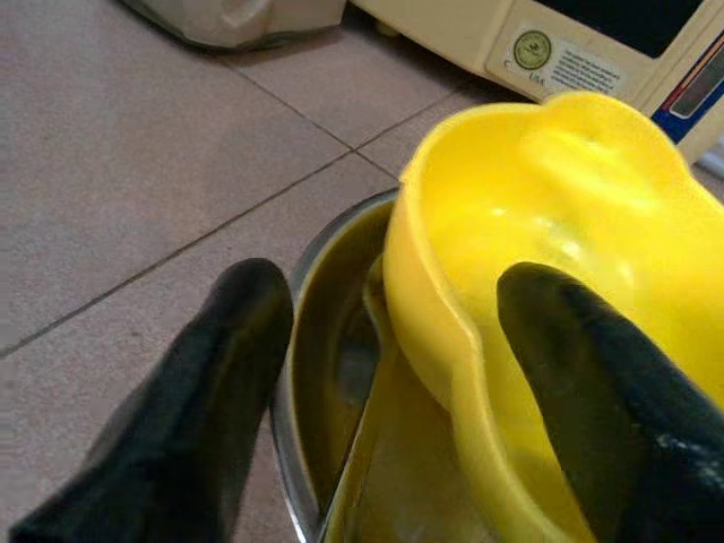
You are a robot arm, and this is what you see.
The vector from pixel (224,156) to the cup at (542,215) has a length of 127 millimetres.
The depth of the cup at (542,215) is 158 millimetres.
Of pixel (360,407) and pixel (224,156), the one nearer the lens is pixel (360,407).
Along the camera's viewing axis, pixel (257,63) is 238 millimetres out.
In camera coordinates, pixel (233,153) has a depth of 190 millimetres.
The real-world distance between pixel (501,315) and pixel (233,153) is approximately 135 millimetres.
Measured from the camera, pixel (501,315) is 106 millimetres away.
